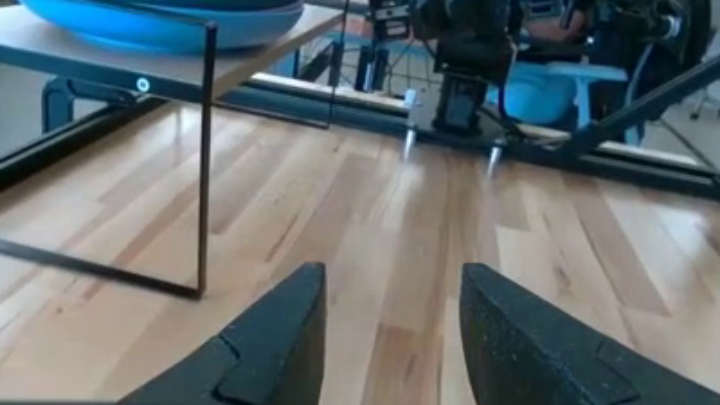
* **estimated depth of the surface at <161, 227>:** 45.8 cm
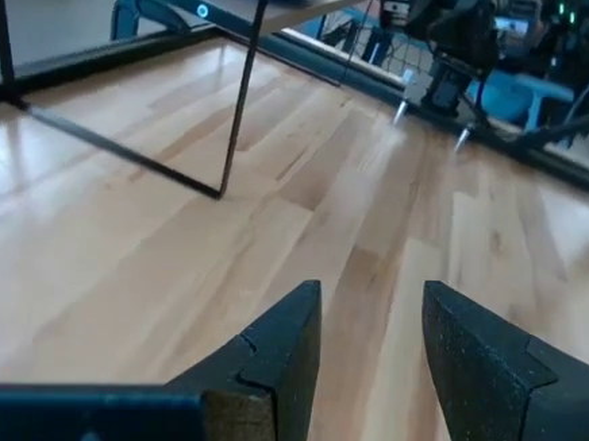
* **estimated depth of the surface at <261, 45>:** 72.3 cm
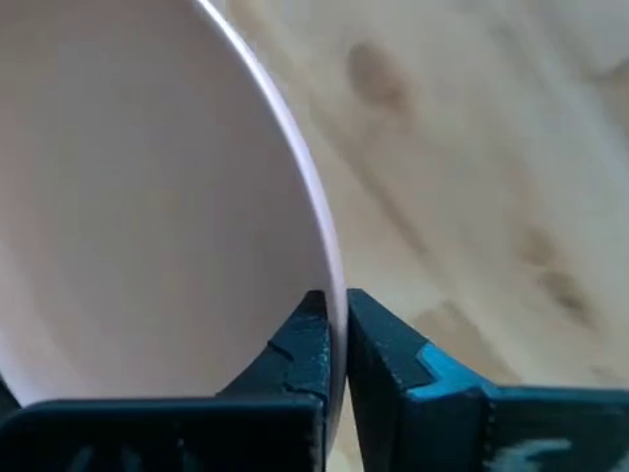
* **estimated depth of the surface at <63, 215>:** 15.8 cm
